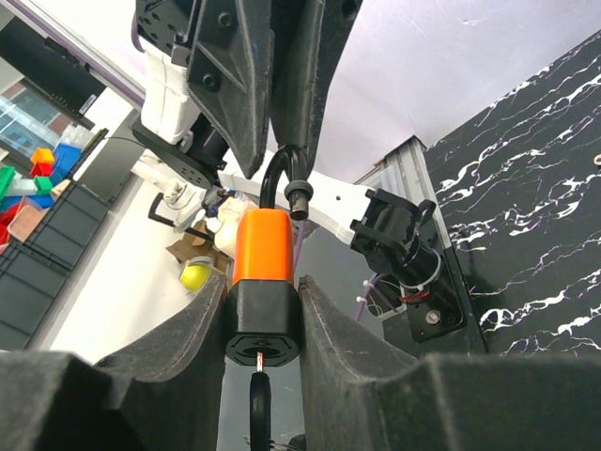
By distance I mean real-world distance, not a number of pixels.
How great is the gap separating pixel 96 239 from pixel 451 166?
2292mm

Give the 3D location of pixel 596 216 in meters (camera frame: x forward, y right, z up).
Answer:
(0.459, 0.316, 0.009)

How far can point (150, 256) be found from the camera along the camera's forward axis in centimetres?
264.1

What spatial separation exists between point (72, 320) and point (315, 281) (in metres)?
1.829

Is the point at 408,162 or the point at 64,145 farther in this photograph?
the point at 64,145

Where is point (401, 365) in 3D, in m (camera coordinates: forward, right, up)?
(0.071, 0.017, -0.024)

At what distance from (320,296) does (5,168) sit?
284.0 centimetres

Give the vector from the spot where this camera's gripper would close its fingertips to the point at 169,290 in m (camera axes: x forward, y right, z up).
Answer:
(2.465, -0.844, -0.411)

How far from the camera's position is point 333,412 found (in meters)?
0.063

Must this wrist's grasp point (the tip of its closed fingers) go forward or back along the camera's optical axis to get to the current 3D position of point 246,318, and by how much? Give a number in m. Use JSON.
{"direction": "back", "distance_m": 0.037}

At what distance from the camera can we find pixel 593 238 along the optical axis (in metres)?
0.446

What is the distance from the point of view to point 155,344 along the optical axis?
0.081 m

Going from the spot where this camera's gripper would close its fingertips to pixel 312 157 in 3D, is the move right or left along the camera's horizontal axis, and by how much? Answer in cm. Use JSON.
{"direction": "right", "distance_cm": 2.4}

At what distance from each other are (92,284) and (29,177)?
3.035 ft

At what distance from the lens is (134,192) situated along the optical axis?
111.65 inches

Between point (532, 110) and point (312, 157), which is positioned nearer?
point (312, 157)

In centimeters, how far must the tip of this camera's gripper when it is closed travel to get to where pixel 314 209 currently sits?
37.0

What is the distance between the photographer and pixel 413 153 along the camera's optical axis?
777 mm

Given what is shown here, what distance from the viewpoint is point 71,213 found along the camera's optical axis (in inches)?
92.43

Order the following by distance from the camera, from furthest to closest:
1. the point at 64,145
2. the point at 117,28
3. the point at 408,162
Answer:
the point at 64,145
the point at 408,162
the point at 117,28

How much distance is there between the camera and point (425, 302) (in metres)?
0.546

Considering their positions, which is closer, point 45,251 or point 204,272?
point 204,272

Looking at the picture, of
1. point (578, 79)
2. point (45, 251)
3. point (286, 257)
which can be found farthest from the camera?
point (45, 251)

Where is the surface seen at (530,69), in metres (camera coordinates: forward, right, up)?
(0.673, 0.362, 0.246)

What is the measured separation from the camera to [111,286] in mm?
2317

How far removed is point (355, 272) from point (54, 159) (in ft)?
8.725

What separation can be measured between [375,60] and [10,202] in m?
2.375
